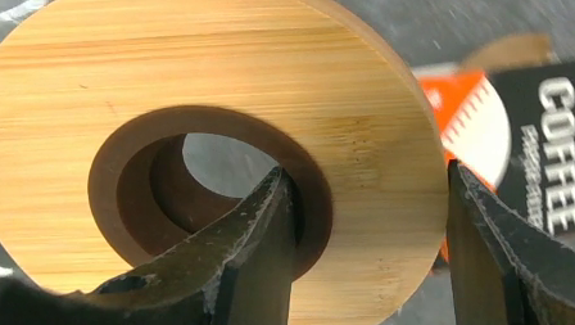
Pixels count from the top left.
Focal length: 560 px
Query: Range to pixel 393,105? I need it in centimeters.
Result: It's 12.6 centimeters away.
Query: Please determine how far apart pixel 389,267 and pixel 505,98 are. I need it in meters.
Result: Somewhere around 0.240 meters.
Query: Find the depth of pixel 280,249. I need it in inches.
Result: Close to 4.8 inches.
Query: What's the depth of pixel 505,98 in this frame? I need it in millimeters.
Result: Somewhere near 350 millimeters.
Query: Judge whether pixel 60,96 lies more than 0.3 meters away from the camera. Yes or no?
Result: no
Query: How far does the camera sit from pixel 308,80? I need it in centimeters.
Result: 12.4 centimeters from the camera.
